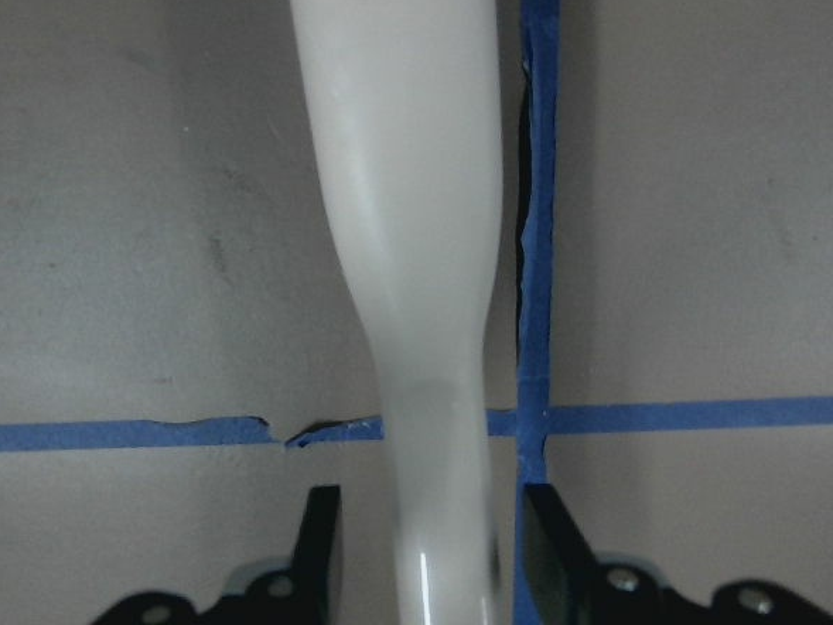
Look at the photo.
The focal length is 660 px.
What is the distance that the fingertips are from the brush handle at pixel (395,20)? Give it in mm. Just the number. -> 115
